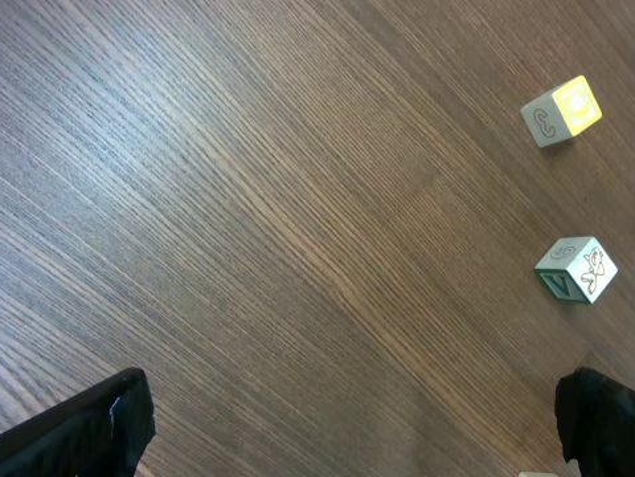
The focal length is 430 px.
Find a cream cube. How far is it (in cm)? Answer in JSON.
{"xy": [577, 269], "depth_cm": 25.8}
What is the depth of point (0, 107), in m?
0.195
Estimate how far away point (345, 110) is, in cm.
24.9
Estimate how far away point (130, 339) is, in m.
0.207
